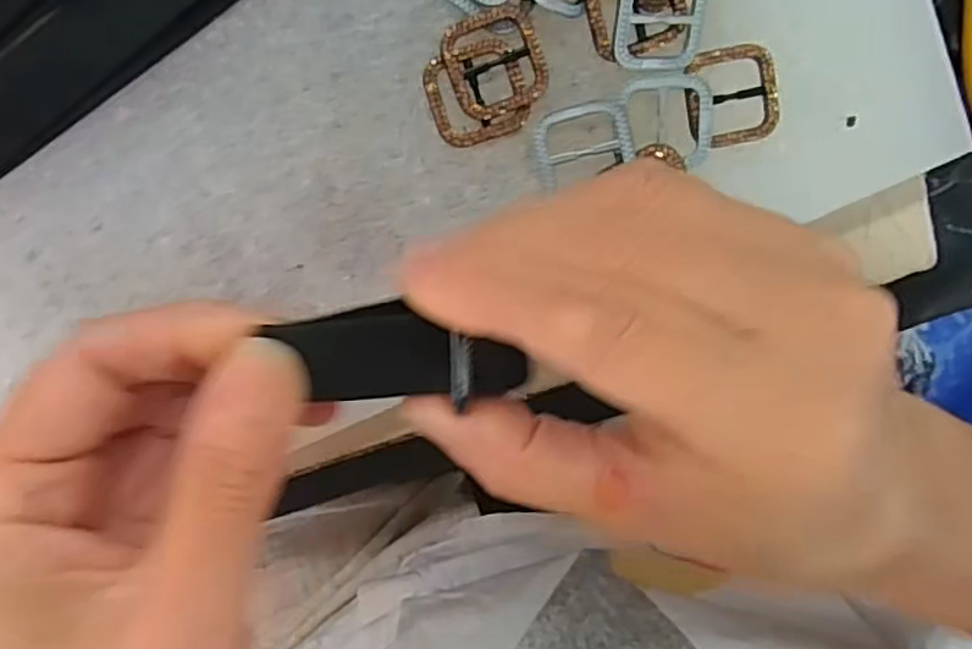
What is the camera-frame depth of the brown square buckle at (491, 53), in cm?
21.1
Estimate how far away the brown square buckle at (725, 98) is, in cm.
21.8
